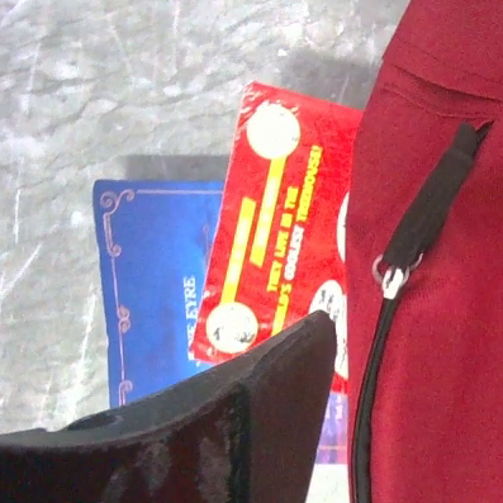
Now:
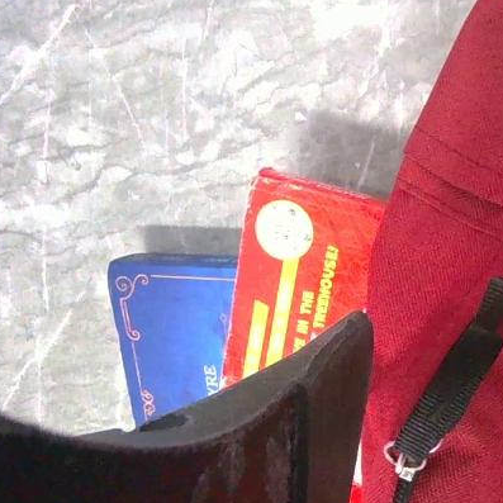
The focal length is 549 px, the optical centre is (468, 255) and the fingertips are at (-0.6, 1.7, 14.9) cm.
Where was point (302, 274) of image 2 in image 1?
[288, 171]
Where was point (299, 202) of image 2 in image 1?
[288, 106]
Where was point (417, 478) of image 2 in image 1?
[399, 295]
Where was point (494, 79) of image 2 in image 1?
out of view
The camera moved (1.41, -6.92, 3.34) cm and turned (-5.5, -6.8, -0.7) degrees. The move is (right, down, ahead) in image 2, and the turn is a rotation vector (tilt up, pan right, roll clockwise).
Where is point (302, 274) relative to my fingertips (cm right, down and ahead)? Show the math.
Match in image 1: (288, 171)
Lens distortion: small
With the camera's turn undone = (288, 171) rotated by (5.5, 6.8, 0.7) degrees = (356, 118)
Disparity in y = 118 - 274 = -156 px
Pixels from centre = 118 - 255 = -137 px
Depth = (focal length · move down - pixels from centre · move ahead) / disparity = (549 · (-6.92) - (-137) · 3.34) / (-156) = (-3799.08 - (-457.58)) / (-156) = -3341.5 / (-156) = 21.4 cm
Right of the camera = (x - centre x) · depth / focal length = (302 - 468) · 21.4 / 549 = -6.5 cm
Down from the camera = (y - centre y) · depth / focal length = (274 - 255) · 21.4 / 549 = 0.7 cm
From the fingertips = (right, down, depth) - fingertips = (-6.5, 0.7, 21.4) - (-0.6, 1.7, 14.9) = (-5.9, -1.0, 6.5) cm
Between the fingers? no
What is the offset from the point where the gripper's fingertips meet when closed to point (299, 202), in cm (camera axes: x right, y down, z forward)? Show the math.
Match in image 1: (288, 106)
Lens distortion: small
With the camera's turn undone = (288, 106) rotated by (5.5, 6.8, 0.7) degrees = (356, 52)
Disparity in y = 52 - 202 = -150 px
Pixels from centre = 52 - 255 = -203 px
Depth = (focal length · move down - pixels from centre · move ahead) / disparity = (549 · (-6.92) - (-203) · 3.34) / (-150) = (-3799.08 - (-678.02)) / (-150) = -3121.06 / (-150) = 20.8 cm
Right of the camera = (x - centre x) · depth / focal length = (299 - 468) · 20.8 / 549 = -6.4 cm
Down from the camera = (y - centre y) · depth / focal length = (202 - 255) · 20.8 / 549 = -2.0 cm
From the fingertips = (right, down, depth) - fingertips = (-6.4, -2.0, 20.8) - (-0.6, 1.7, 14.9) = (-5.8, -3.7, 5.9) cm
Between the fingers? no
